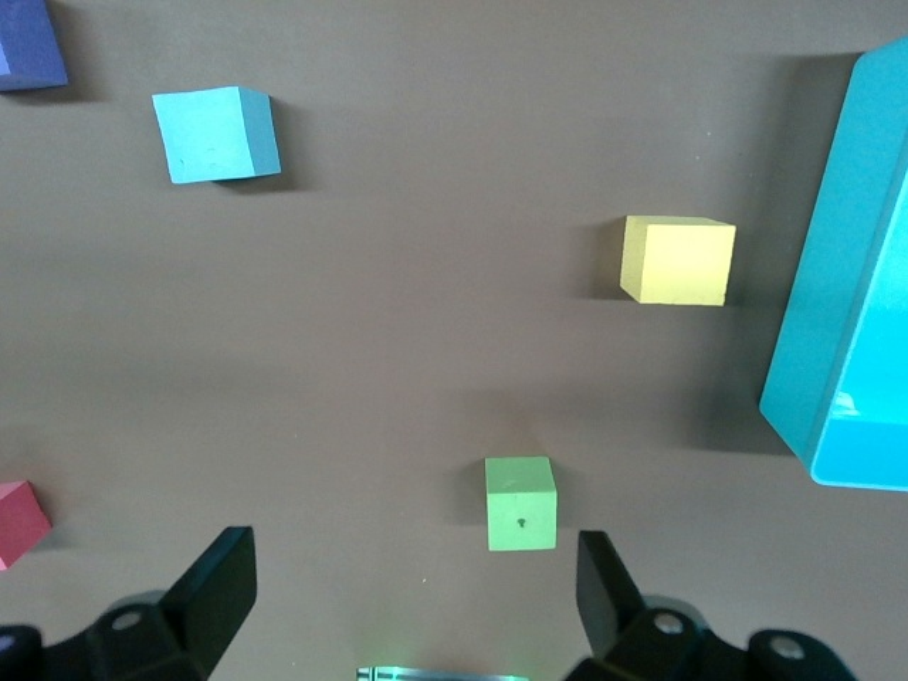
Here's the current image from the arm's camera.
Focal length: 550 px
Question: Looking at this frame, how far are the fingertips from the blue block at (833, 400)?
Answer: 36.0 cm.

